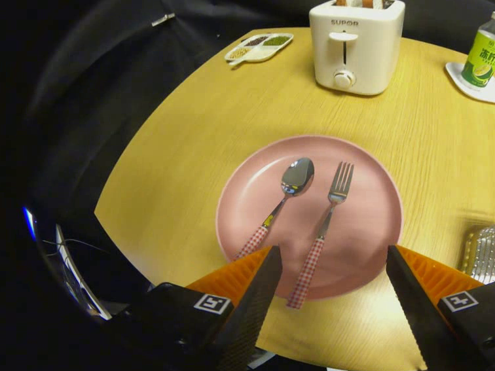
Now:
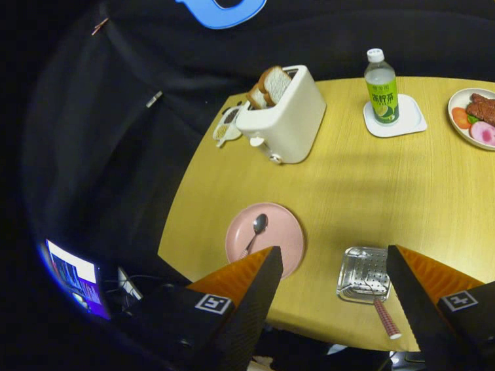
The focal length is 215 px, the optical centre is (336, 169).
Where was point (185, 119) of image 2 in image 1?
[186, 48]
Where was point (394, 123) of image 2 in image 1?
[482, 89]
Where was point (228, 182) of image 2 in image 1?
[238, 107]
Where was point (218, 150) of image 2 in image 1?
[228, 72]
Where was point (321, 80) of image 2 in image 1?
hidden
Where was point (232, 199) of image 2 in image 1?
[240, 130]
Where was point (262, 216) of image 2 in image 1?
[305, 161]
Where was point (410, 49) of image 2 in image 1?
hidden
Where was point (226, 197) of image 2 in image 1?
[229, 127]
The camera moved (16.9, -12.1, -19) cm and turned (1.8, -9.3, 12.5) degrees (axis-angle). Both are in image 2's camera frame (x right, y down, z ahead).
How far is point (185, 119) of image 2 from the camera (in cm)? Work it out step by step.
In image 1: (186, 48)
Lens distortion: too large to triangulate
Depth ≈ 92.1 cm
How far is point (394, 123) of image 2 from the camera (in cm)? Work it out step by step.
In image 1: (482, 89)
Lens distortion: too large to triangulate
Depth ≈ 48.6 cm
